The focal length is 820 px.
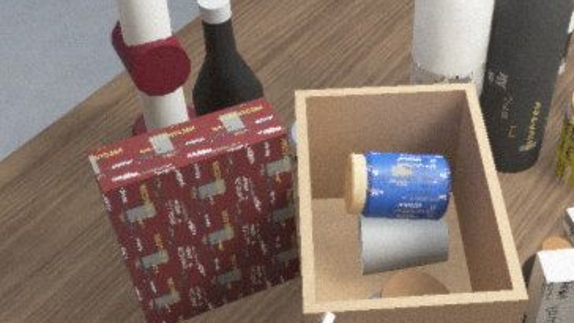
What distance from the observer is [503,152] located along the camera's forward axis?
3.376ft

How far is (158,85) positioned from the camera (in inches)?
39.70

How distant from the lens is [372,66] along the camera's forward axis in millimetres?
1222

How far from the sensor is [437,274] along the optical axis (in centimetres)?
94.0

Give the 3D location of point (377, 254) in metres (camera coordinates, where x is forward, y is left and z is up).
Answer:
(0.901, -0.100, -0.102)

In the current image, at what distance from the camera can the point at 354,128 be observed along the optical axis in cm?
95.4

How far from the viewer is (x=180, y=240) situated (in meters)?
0.83

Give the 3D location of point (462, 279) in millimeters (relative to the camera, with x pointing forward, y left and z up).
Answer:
(932, -204, -136)

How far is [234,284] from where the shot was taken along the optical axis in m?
0.92

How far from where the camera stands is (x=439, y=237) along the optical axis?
2.973 ft

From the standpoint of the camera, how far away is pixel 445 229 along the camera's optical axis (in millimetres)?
910
